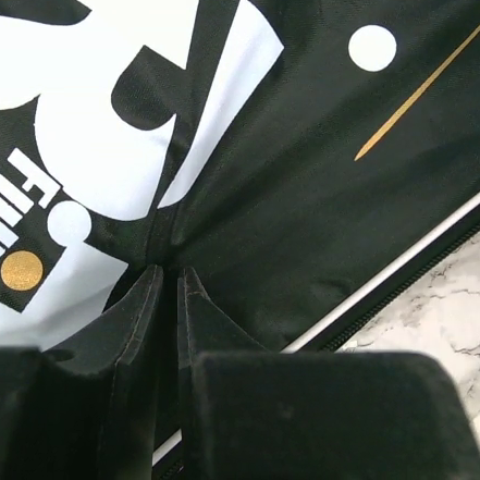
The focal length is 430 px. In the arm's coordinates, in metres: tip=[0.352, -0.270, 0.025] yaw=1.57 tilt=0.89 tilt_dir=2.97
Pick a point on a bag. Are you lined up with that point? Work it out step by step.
Bag: pixel (295, 176)
Going straight down, the gripper lands at: (170, 277)
Offset right in the image ≈ 0.044 m
Offset up in the image ≈ 0.035 m
Image right, in the arm's axes = (cos(yaw), sin(yaw)) = (cos(1.57), sin(1.57)) = (0.001, 1.000)
Image up, in the arm's axes = (-sin(yaw), cos(yaw)) = (-1.000, 0.001)
Move = offset right × image right + offset up × image up = 0.044 × (0.001, 1.000) + 0.035 × (-1.000, 0.001) = (-0.035, 0.044) m
Goal = tip + move = (0.352, -0.270) + (-0.035, 0.044) = (0.317, -0.226) m
Length of the move = √((-0.035)² + 0.044²) = 0.056 m
Lined up (within 0.02 m)? 0.056 ≥ 0.02, so no
